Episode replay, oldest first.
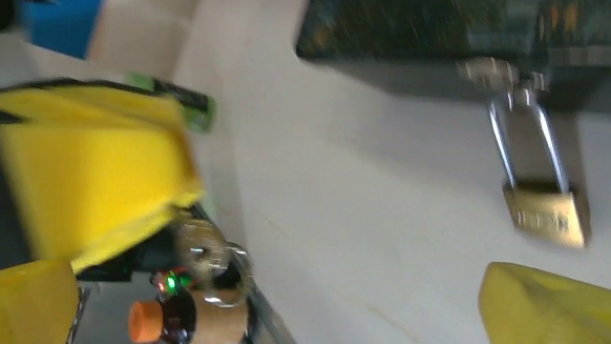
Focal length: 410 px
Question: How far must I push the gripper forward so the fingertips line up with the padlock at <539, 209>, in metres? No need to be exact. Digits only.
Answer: 0.08

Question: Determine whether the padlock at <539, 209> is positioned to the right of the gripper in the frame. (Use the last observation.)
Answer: Yes

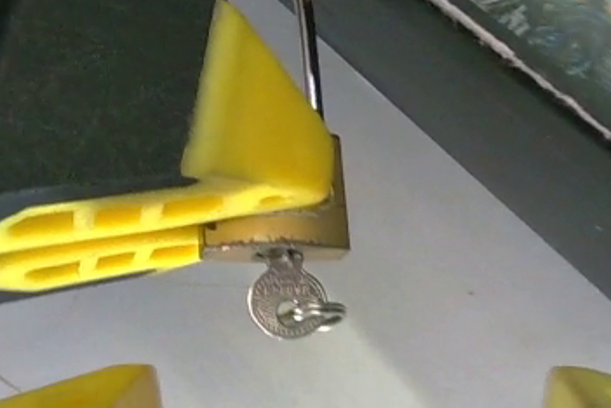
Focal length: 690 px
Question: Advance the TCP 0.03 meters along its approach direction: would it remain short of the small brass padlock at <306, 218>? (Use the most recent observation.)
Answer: Yes

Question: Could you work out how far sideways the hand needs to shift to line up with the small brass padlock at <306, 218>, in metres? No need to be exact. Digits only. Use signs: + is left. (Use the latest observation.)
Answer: 0.01

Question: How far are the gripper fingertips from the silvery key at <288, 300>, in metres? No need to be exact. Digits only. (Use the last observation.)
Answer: 0.04

